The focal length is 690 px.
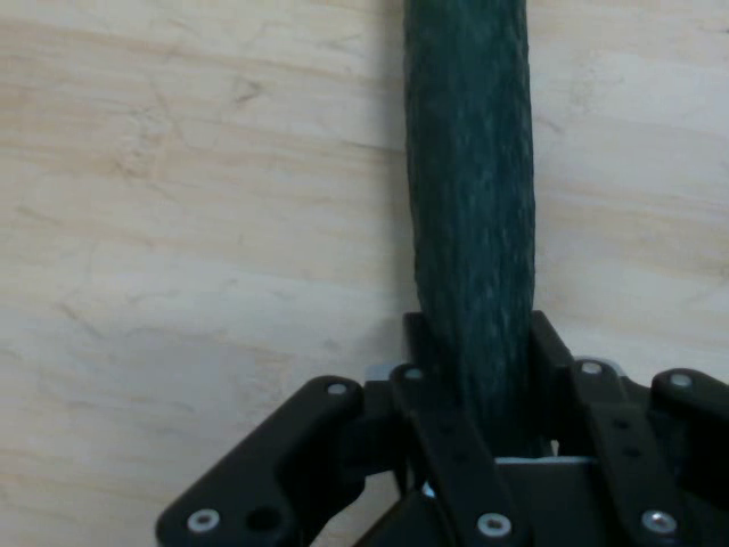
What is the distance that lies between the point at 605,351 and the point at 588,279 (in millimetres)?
23

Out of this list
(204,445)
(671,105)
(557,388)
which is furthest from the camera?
(671,105)

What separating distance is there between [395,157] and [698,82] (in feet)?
0.344

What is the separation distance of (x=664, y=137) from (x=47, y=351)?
206 millimetres

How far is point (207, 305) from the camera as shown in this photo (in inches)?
8.40

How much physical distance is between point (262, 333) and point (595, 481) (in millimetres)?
121

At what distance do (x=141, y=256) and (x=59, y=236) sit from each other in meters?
0.027

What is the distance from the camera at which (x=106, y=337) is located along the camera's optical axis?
0.211 meters

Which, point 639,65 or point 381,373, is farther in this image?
point 639,65

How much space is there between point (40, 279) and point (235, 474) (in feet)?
0.432

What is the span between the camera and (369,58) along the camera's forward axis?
234 mm

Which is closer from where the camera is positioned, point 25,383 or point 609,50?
point 25,383

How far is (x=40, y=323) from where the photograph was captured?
212 mm

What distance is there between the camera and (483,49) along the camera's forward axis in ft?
0.603

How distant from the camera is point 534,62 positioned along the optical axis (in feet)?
0.766

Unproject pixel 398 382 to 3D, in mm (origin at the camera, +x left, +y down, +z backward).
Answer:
(-7, 23, -147)

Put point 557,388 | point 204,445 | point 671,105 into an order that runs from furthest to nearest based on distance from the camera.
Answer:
point 671,105, point 204,445, point 557,388

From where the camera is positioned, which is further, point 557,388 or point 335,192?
point 335,192

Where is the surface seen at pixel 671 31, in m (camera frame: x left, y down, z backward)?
(-0.104, -0.082, -0.237)

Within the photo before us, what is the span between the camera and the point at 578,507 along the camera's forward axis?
0.106 metres

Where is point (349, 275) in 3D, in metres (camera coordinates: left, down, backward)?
(0.005, 0.001, -0.216)

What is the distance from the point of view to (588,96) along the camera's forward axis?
9.09 inches

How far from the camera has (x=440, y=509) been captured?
10.3 cm
